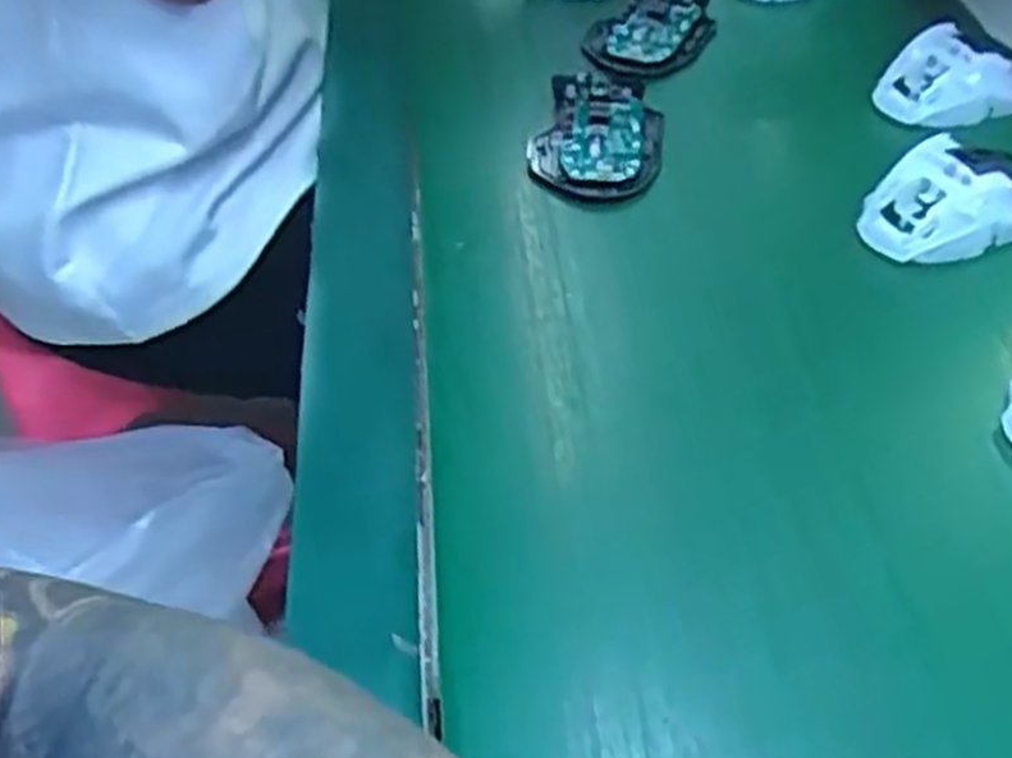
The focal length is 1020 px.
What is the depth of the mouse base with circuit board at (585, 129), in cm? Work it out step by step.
Edges: (526, 145), (662, 145)
Physical span ≈ 8.0 cm
Span in pixels = 662 − 526 = 136 px
Depth = focal length × physical span ÷ span in pixels = 1020 × 8.0 ÷ 136 = 60.0 cm
